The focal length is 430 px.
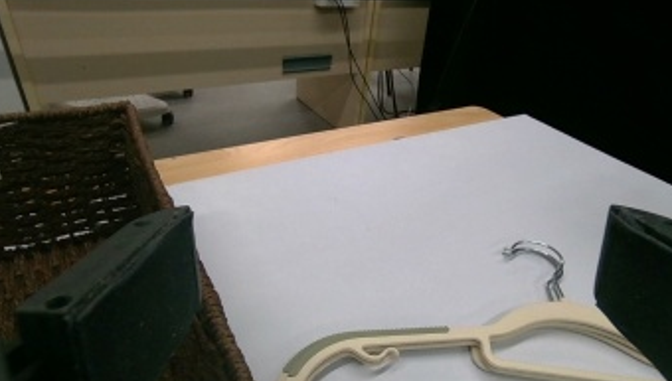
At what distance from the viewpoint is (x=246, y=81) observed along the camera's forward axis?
1.575 meters

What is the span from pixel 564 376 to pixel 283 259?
0.236 metres

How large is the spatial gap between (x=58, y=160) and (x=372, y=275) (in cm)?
26.6

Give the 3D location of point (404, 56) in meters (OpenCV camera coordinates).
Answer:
(0.297, -0.585, 1.865)

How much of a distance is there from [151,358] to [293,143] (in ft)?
1.794

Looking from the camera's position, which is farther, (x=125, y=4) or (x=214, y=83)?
(x=214, y=83)

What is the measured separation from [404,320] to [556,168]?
0.374 meters

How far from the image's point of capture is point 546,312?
34.3 centimetres

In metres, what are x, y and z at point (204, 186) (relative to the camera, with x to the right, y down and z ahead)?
(-0.141, -0.004, 0.468)

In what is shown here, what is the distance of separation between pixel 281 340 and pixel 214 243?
125mm

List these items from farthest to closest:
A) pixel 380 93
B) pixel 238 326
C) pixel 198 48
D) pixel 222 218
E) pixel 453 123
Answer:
pixel 380 93 → pixel 198 48 → pixel 453 123 → pixel 222 218 → pixel 238 326

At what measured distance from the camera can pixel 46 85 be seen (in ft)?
4.180

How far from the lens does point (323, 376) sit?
0.286 meters

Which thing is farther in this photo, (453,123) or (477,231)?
(453,123)

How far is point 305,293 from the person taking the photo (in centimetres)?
34.9

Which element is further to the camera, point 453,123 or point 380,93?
point 380,93

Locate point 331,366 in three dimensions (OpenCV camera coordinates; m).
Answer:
(-0.003, 0.121, 0.293)

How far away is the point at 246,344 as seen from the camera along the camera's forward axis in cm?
30.2

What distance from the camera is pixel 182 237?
0.088 m

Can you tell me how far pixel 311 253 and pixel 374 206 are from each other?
4.18 inches

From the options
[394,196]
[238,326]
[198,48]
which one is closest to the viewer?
[238,326]

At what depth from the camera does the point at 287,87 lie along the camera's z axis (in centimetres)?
246.9

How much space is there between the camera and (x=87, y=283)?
6.4 centimetres
